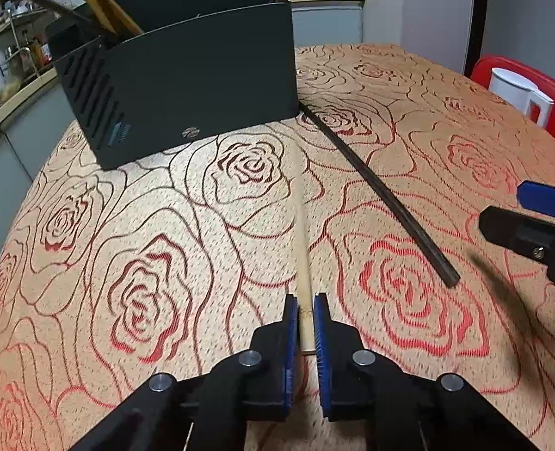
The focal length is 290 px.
- Check whether the black utensil holder at (190, 83) lies at a greater depth than the pale wooden chopstick at (303, 251).
[A] Yes [B] No
- A
- Where along the depth axis is point (359, 425), counting from the camera?
[A] 61 mm [B] 90 mm [C] 28 mm [D] 41 mm
- B
- The dark chopstick at (376, 186) — depth?
[A] 353 mm [B] 702 mm [C] 177 mm
- C
- Let me know the depth of point (123, 83).
[A] 43 mm [B] 20 mm [C] 192 mm [D] 91 mm
- C
- Between the pale wooden chopstick at (303, 251) and the black utensil holder at (190, 83), how far is it?
[A] 170 mm [B] 118 mm
- A
- So how far away from us is point (411, 371) in this picture?
[A] 65 mm [B] 101 mm [C] 158 mm
- B
- Quick one: depth of point (176, 6)?
[A] 315 mm [B] 186 mm
- B
- From the camera's point of view, which is nearer: point (283, 155) or point (542, 246)?
[A] point (283, 155) [B] point (542, 246)
- B
